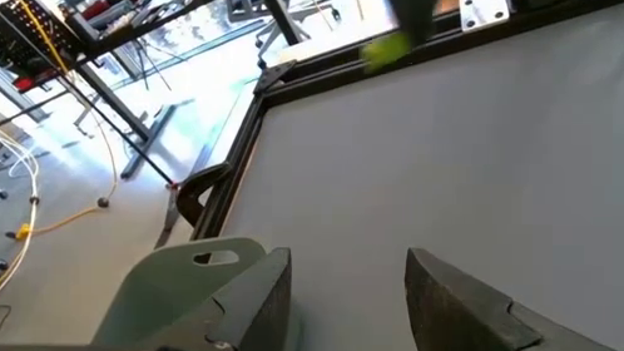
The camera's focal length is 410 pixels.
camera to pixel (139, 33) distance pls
The estimated depth of pixel (139, 33) from the camera is 5.9 feet.
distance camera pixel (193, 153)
The distance from the camera to pixel (193, 153) is 7.9 feet.
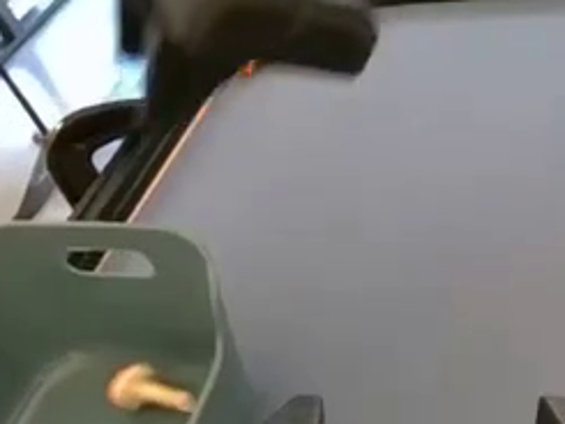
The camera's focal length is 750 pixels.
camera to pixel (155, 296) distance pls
The estimated depth of pixel (155, 296) from the camera is 1.0 feet.
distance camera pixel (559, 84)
The distance from the camera to pixel (559, 84) is 1.3 feet.
